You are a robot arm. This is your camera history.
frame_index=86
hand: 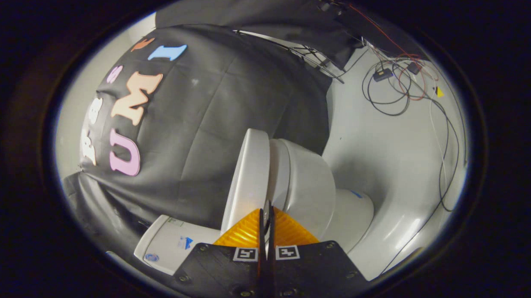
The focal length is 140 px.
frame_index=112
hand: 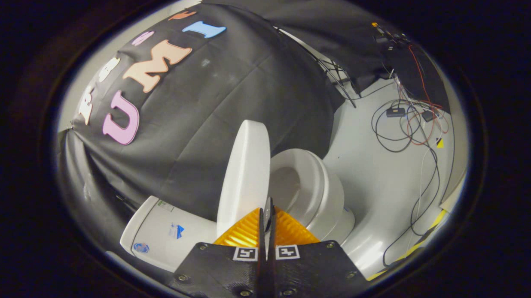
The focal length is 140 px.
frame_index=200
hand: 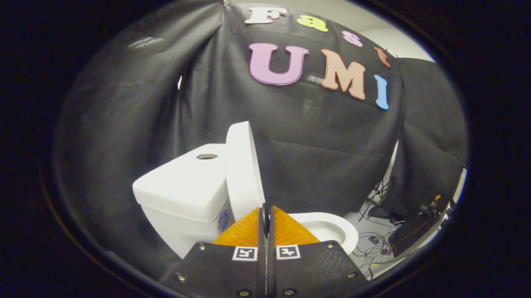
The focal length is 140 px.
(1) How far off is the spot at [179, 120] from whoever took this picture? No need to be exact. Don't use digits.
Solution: fifty-three centimetres
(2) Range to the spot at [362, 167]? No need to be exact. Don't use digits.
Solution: seventy-five centimetres
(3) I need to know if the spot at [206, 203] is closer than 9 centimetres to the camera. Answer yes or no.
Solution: no
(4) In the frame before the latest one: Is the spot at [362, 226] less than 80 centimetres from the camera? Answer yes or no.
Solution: yes
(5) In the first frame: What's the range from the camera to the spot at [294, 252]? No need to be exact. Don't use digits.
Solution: six centimetres
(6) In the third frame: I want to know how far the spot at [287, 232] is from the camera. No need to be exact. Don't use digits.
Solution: nine centimetres
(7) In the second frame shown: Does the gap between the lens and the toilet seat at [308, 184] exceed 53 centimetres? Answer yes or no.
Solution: no
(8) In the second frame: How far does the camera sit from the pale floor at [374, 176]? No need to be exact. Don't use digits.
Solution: forty-six centimetres
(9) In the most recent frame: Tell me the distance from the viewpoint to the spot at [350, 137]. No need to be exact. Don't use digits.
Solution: seventy-two centimetres
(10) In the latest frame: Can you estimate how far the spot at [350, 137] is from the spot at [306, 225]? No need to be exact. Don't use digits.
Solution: sixty centimetres
